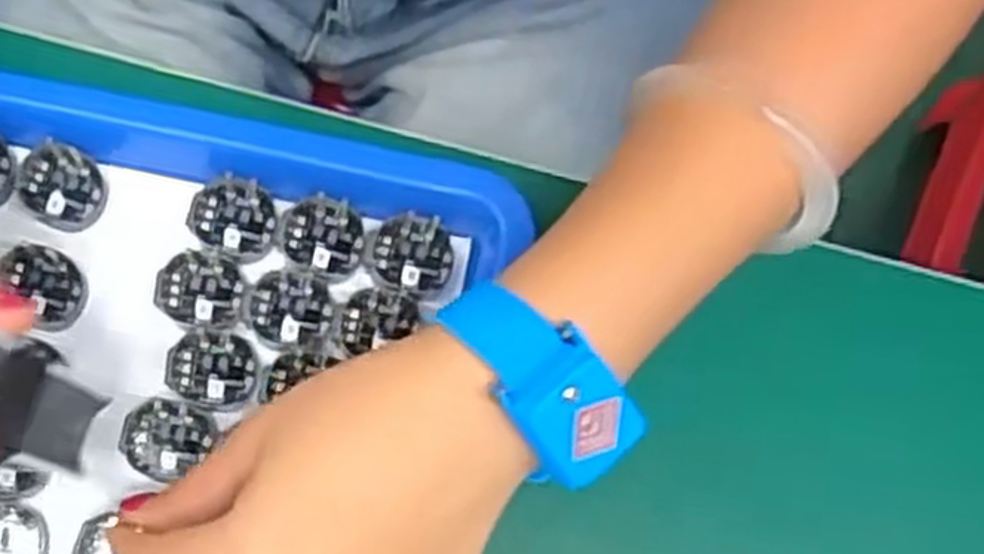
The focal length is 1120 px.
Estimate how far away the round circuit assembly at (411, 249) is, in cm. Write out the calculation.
Opposite edges: (368, 254), (454, 254)
Actual size ≈ 2.8 cm
Size in pixels = 454 − 368 = 86 px
Distance = focal length × actual size / size in pixels = 1120 × 2.8 / 86 = 36.5 cm
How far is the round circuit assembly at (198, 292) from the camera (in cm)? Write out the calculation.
Opposite edges: (155, 287), (244, 287)
Actual size ≈ 2.9 cm
Size in pixels = 244 − 155 = 89 px
Distance = focal length × actual size / size in pixels = 1120 × 2.9 / 89 = 36.5 cm
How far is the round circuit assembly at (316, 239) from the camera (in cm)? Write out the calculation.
Opposite edges: (279, 235), (363, 235)
Actual size ≈ 2.8 cm
Size in pixels = 363 − 279 = 84 px
Distance = focal length × actual size / size in pixels = 1120 × 2.8 / 84 = 37.3 cm
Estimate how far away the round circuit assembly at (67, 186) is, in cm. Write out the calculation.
Opposite edges: (15, 189), (107, 189)
Actual size ≈ 3.0 cm
Size in pixels = 107 − 15 = 92 px
Distance = focal length × actual size / size in pixels = 1120 × 3.0 / 92 = 36.5 cm
